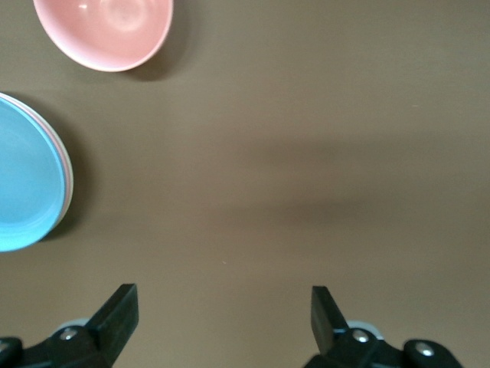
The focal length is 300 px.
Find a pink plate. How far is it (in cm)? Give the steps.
Pixel: (106, 34)
Endpoints: (48, 36), (166, 36)
Apparent size = 166 - 48 = 118 px
Actual size ≈ 12.2 cm
Distance from the camera = focal length × actual size / apparent size = 300 × 12.2 / 118 = 31.0 cm
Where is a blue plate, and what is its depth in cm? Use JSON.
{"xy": [33, 185], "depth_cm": 37.7}
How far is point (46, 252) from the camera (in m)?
0.42
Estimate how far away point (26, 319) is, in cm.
45.3
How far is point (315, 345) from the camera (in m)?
0.48
